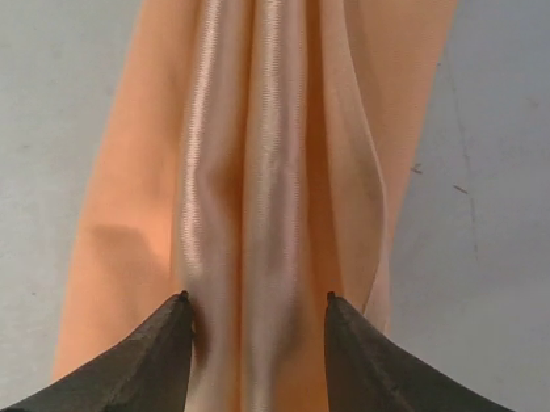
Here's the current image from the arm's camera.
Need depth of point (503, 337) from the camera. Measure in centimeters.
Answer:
I'd say 22.3 centimetres.
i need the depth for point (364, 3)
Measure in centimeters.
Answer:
Its depth is about 16.5 centimetres.
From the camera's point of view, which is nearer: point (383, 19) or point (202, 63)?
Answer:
Point (202, 63) is closest.
